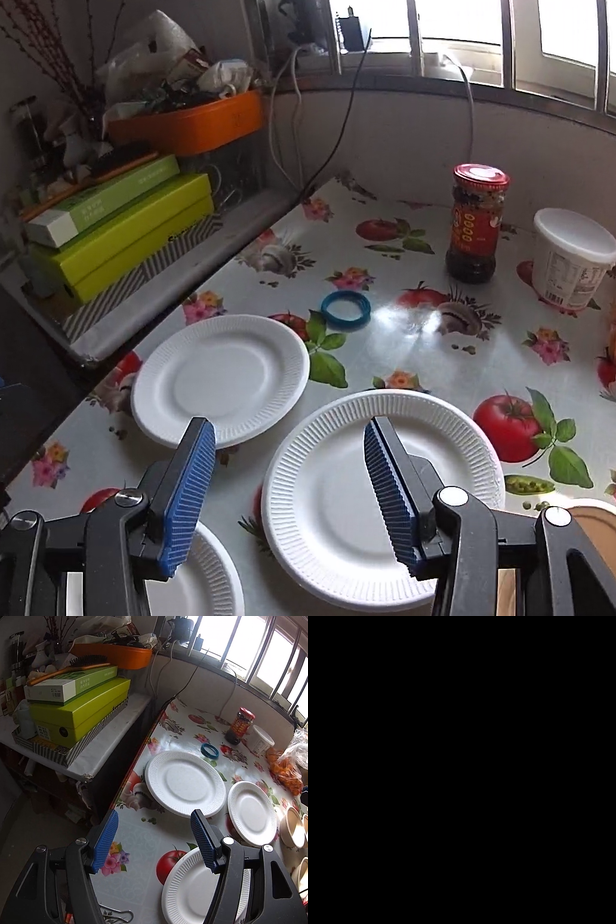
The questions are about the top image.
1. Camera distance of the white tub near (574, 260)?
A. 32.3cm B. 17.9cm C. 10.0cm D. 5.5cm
A
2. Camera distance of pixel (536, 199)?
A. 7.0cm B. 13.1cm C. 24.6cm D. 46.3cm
D
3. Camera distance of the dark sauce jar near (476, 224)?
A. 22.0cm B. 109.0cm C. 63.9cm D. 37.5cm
D
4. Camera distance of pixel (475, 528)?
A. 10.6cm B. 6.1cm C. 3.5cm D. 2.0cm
B
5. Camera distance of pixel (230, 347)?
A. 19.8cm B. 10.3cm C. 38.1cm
C
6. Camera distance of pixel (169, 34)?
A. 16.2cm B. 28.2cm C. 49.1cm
C
